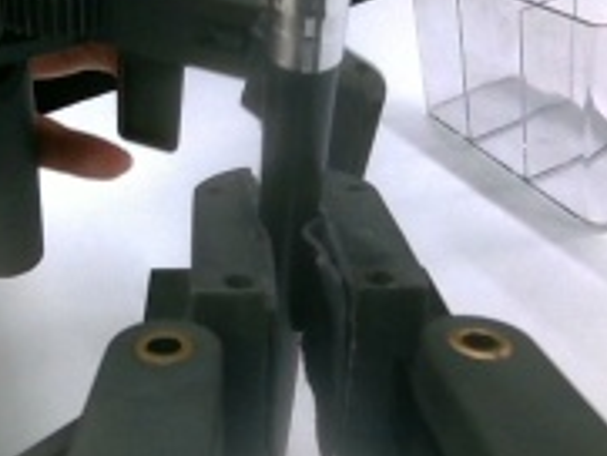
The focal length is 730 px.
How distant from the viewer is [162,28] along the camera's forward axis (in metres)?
0.166

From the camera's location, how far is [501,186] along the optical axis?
32.6 cm

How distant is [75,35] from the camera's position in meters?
0.173

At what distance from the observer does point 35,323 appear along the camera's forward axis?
0.314 m

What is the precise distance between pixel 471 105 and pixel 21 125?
20.9 centimetres

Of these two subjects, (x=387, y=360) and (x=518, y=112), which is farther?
(x=518, y=112)

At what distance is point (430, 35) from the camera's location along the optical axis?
34.2 centimetres

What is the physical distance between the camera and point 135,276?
32.6 centimetres

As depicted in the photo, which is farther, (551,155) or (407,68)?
(407,68)

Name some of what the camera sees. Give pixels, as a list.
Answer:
- clear box (578, 38)

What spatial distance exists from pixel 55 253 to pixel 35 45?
0.197 metres

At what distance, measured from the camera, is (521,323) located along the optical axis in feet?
0.864

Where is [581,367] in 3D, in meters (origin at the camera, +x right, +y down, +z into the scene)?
(0.086, 0.043, 0.243)

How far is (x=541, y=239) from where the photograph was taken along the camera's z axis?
0.295 m

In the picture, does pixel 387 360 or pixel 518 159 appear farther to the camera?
pixel 518 159

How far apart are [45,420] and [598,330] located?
0.646 feet

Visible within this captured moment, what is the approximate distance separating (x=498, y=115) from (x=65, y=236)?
215 mm

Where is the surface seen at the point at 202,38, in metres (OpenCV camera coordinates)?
(-0.023, -0.044, 0.164)
